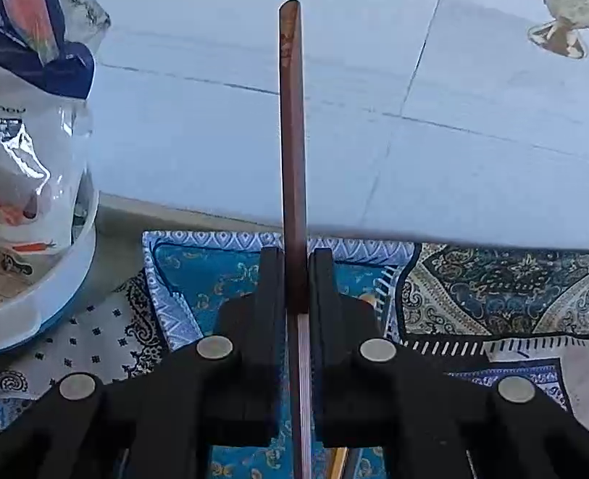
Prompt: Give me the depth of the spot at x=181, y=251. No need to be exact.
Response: 382 mm.

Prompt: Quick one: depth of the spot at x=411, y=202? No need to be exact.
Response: 361 mm.

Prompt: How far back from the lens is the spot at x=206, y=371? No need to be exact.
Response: 79 mm.

